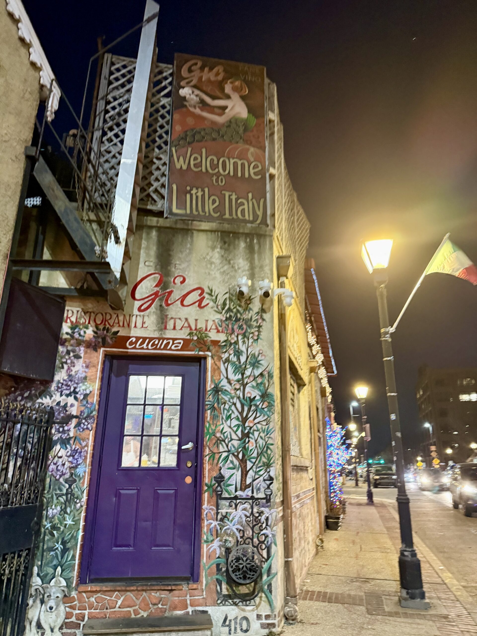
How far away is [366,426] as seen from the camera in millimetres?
22641

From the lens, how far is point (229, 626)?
4.53 meters

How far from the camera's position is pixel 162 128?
6.67m

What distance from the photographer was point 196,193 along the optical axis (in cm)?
617

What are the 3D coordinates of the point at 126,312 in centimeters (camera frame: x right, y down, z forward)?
(-142, -7, 541)

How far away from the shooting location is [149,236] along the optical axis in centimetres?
576

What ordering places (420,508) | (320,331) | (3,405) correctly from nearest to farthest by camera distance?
(3,405) < (320,331) < (420,508)

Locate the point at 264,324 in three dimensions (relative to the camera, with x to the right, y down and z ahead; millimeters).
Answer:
(346, 89, 5590)

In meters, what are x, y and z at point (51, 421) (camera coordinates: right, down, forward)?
(-2.13, 1.18, 4.87)

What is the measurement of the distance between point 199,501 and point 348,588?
3.15m

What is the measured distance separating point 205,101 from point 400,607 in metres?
7.65

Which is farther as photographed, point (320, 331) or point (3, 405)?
point (320, 331)

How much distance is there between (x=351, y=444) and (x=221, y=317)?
34544 millimetres

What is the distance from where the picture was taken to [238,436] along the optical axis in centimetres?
514

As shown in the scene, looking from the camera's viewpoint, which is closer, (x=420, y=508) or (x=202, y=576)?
(x=202, y=576)

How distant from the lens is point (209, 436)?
16.8 ft

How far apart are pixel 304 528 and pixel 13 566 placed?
4944 mm

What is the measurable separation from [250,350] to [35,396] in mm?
2618

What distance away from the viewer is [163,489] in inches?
195

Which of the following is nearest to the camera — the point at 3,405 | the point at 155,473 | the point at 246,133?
the point at 3,405

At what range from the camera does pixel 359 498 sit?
942 inches

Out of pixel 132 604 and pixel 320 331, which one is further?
pixel 320 331

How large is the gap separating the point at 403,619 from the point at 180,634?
2.71 m
